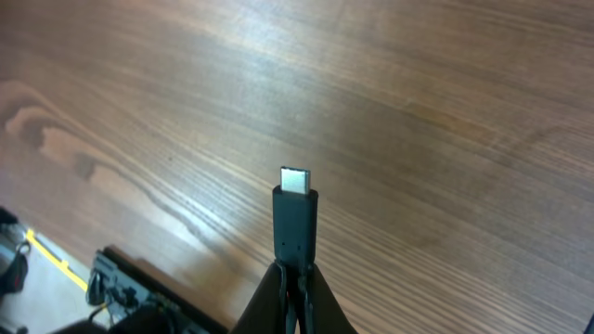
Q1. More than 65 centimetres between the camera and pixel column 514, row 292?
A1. No

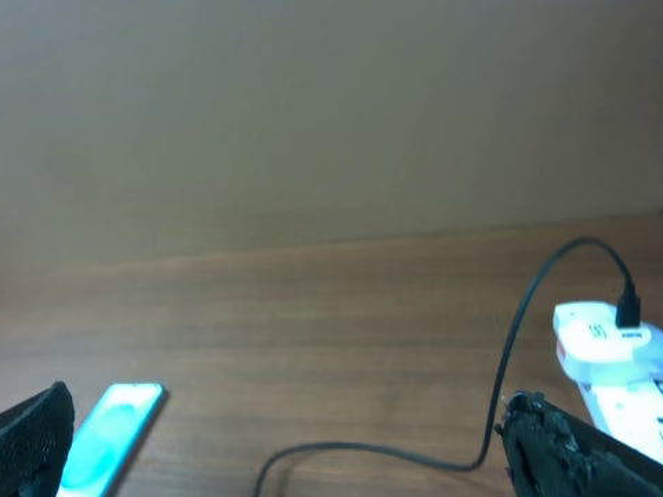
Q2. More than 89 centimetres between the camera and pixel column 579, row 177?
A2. No

